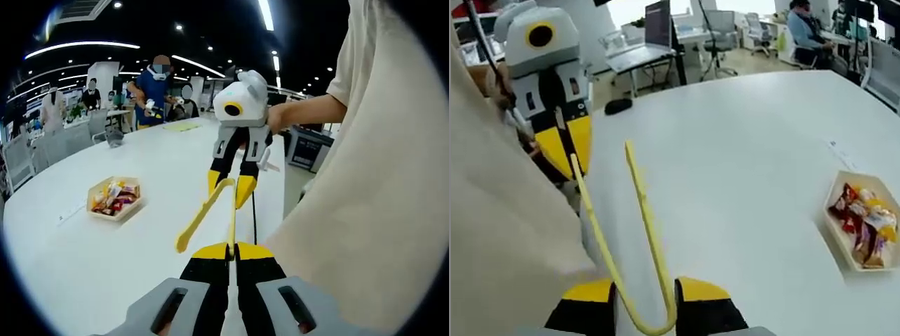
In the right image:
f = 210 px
What's the distance to the point at <565, 92> from the camera position?
Options: 6.7 inches | 12.0 inches | 3.7 inches | 21.6 inches
6.7 inches
Which one is less deep in the scene, the point at <607, 126> or the point at <603, 8>?
Options: the point at <607, 126> | the point at <603, 8>
the point at <607, 126>
In terms of depth, which comes first from the camera: the point at <707, 215> or the point at <738, 155>?
Options: the point at <738, 155> | the point at <707, 215>
the point at <707, 215>
Is the gap between the camera and the point at <827, 169> smaller than 7 inches?
Options: No | Yes
No
